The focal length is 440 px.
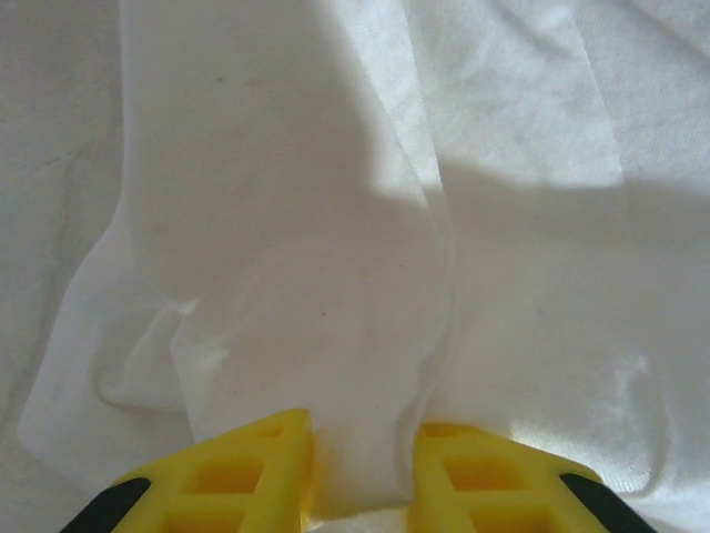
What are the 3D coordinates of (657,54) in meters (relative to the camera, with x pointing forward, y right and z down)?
(0.088, 0.063, -0.044)

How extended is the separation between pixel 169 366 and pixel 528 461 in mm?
111

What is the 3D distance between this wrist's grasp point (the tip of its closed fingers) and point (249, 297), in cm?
4.0

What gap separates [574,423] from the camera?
8.3cm

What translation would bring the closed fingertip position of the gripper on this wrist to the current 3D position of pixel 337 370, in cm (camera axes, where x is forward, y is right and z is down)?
(0.0, -0.3, -1.3)

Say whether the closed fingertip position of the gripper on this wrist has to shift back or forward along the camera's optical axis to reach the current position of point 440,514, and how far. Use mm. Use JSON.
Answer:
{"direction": "back", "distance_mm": 36}

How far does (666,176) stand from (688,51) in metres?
0.03

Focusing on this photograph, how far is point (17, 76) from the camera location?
0.28m

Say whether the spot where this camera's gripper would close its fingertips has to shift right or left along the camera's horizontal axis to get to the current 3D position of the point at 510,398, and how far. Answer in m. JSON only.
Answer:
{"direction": "right", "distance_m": 0.030}

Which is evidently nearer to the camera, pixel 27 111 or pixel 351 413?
pixel 351 413

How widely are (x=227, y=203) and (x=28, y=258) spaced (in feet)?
0.66

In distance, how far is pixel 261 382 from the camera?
10.1 centimetres

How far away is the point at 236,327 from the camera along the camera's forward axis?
0.345 ft

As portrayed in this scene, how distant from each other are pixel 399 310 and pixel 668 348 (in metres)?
0.05

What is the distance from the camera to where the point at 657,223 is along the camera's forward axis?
0.302ft

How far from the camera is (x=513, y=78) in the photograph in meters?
0.09

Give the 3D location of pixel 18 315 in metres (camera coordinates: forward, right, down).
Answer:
(0.226, -0.173, 0.025)

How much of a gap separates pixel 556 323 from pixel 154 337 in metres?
0.12

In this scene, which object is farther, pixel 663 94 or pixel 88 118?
pixel 88 118

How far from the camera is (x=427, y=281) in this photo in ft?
0.30

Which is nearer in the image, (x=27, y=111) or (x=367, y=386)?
(x=367, y=386)

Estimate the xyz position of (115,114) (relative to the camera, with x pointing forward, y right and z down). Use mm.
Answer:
(259, -140, -92)

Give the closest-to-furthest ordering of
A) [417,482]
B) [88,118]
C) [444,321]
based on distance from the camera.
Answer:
1. [417,482]
2. [444,321]
3. [88,118]

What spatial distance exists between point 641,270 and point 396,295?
5.2cm

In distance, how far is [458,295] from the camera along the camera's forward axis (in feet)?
0.30

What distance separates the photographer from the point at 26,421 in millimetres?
160

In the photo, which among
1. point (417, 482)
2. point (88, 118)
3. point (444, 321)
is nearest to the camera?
point (417, 482)
